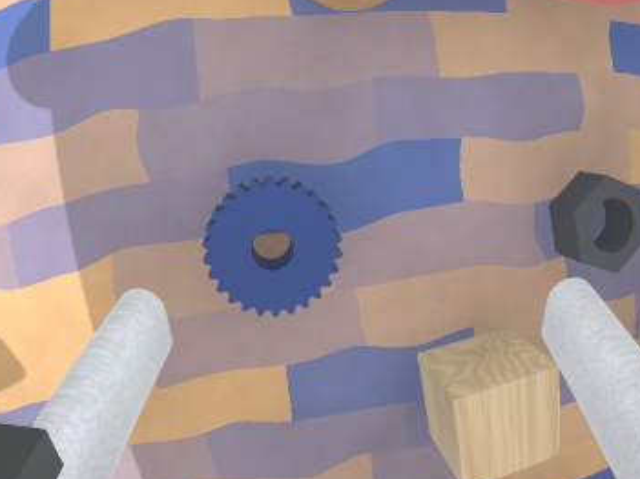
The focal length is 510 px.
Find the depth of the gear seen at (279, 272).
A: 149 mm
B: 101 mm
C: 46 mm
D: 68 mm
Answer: A
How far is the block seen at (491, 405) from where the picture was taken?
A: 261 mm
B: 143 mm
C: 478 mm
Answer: B
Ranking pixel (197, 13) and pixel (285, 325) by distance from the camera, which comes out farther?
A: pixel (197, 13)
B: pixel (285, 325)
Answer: B
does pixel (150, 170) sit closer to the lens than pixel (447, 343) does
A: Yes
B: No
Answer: A
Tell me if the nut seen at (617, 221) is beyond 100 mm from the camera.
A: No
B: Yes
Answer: B
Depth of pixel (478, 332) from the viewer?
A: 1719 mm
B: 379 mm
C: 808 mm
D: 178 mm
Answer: D
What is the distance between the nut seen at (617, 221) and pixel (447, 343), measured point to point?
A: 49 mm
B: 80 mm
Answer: B
